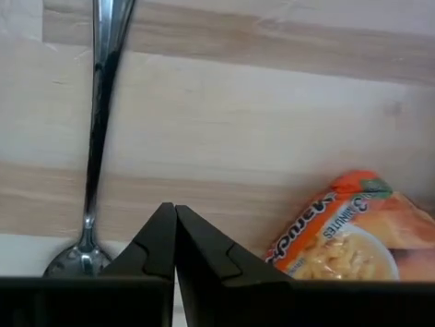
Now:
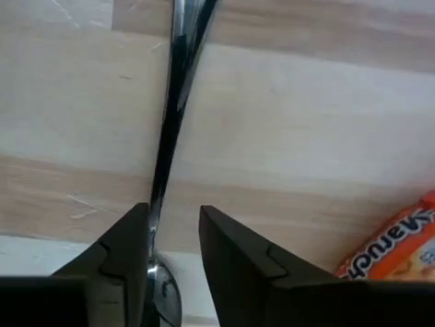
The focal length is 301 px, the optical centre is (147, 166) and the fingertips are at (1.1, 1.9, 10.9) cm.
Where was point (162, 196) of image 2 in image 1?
[96, 190]
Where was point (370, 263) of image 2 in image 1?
[288, 243]
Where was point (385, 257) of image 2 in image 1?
[299, 236]
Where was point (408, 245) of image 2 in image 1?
[316, 223]
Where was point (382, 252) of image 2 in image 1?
[297, 232]
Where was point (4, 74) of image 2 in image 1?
out of view
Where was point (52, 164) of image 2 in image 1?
[0, 163]
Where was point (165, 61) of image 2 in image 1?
[90, 68]
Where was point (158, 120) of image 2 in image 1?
[88, 121]
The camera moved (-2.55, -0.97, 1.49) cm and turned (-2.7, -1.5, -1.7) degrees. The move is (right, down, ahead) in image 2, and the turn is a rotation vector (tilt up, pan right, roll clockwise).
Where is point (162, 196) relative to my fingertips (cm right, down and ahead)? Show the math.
Same point in image 1: (96, 190)
Lens distortion: small
Corrected for the turn = (96, 190) rotated by (2.7, 1.5, 1.7) degrees = (104, 174)
Shift in x = 104 - 162 = -58 px
Pixels from centre = 104 - 147 = -43 px
Depth = (focal length * move right - pixels from centre * move ahead) / shift = (301 * (-2.55) - (-43) * 1.49) / (-58) = (-767.55 - (-64.07)) / (-58) = -703.48 / (-58) = 12.1 cm
Right of the camera = (x - centre x) * depth / focal length = (162 - 147) * 12.1 / 301 = 0.6 cm
Down from the camera = (y - centre y) * depth / focal length = (196 - 166) * 12.1 / 301 = 1.2 cm
From the fingertips = (right, down, depth) - fingertips = (0.6, 1.2, 12.1) - (1.1, 1.9, 10.9) = (-0.5, -0.7, 1.2) cm
Is that point where the fingertips would close? maybe
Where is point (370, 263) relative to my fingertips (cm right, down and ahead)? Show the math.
Same point in image 1: (288, 243)
Lens distortion: small
Corrected for the turn = (288, 243) rotated by (2.7, 1.5, 1.7) degrees = (294, 233)
Shift in x = 294 - 370 = -76 px
Pixels from centre = 294 - 147 = 147 px
Depth = (focal length * move right - pixels from centre * move ahead) / shift = (301 * (-2.55) - 147 * 1.49) / (-76) = (-767.55 - 219.03) / (-76) = -986.58 / (-76) = 13.0 cm
Right of the camera = (x - centre x) * depth / focal length = (370 - 147) * 13.0 / 301 = 9.6 cm
Down from the camera = (y - centre y) * depth / focal length = (263 - 166) * 13.0 / 301 = 4.2 cm
From the fingertips = (right, down, depth) - fingertips = (9.6, 4.2, 13.0) - (1.1, 1.9, 10.9) = (8.5, 2.3, 2.1) cm
Is that point where the fingertips would close? no
